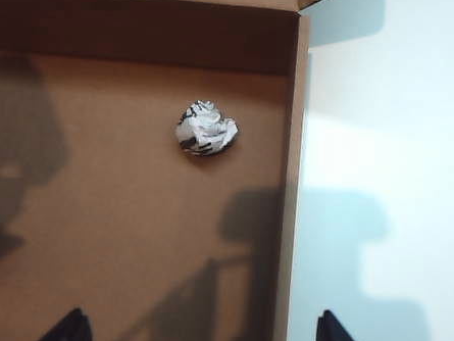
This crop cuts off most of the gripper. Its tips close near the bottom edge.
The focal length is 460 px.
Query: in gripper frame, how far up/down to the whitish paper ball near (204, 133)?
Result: 0.040 meters down.
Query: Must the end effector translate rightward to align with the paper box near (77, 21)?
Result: No.
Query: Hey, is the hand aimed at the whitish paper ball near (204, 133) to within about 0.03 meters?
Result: No.
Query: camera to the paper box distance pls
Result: Roughly 0.255 meters.
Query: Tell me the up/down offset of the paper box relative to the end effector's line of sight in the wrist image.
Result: 0.007 meters up.
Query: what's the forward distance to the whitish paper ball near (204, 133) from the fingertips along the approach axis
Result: Roughly 0.150 meters.
